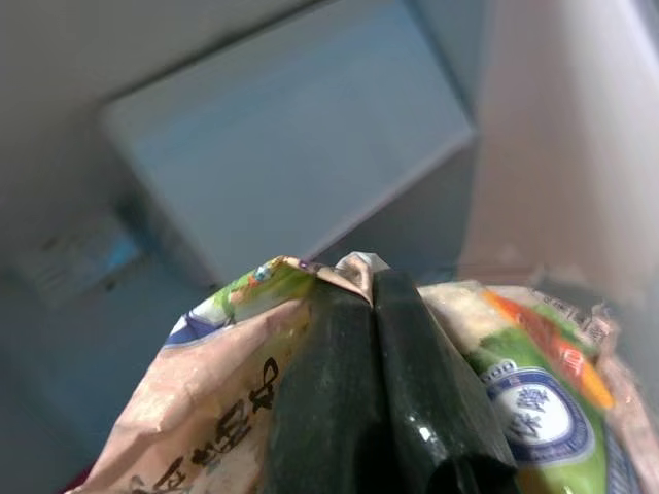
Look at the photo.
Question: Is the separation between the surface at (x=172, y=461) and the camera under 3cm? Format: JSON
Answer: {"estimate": false}

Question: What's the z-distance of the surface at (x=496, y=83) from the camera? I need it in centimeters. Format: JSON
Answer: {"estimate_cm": 23.2}

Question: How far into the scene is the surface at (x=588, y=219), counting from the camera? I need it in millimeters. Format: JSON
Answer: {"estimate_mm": 238}

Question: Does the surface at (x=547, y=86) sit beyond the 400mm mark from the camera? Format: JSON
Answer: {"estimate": false}

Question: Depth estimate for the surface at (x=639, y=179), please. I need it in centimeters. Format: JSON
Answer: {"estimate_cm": 20.4}

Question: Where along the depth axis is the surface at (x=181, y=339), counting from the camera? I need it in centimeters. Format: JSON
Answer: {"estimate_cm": 8.4}

